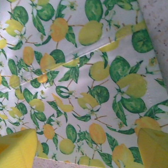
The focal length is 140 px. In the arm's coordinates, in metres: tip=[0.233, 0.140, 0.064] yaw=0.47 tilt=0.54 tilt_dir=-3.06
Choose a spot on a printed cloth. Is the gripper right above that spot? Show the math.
Printed cloth: at (77, 68)
Going straight down, the gripper lands at: (113, 106)
Offset right in the picture ≈ -0.039 m
Offset up in the picture ≈ 0.036 m
Picture right, in the arm's axes = (cos(yaw), sin(yaw)) = (cos(0.47), sin(0.47)) = (0.892, 0.453)
Picture up, in the arm's axes = (-sin(yaw), cos(yaw)) = (-0.453, 0.892)
Move = offset right × picture right + offset up × picture up = -0.039 × (0.892, 0.453) + 0.036 × (-0.453, 0.892) = (-0.051, 0.014) m
Target = tip + move = (0.233, 0.140) + (-0.051, 0.014) = (0.182, 0.154) m
Length of the move = √((-0.051)² + 0.014²) = 0.053 m
Lined up (within 0.02 m)? 0.053 ≥ 0.02, so no
